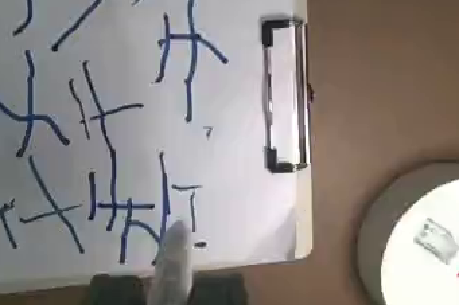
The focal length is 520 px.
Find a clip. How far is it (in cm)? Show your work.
Pixel: (283, 97)
Edge pixels: (284, 16), (290, 172)
Size in the image = sqrt((290 - 284)^2 + (172 - 16)^2) = 156 px
Actual size ≈ 9.7 cm
Distance = focal length * actual size / size in the image = 520 * 9.7 / 156 = 32.3 cm
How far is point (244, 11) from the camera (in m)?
0.311
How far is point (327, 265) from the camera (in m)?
0.356
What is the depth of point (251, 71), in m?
0.319
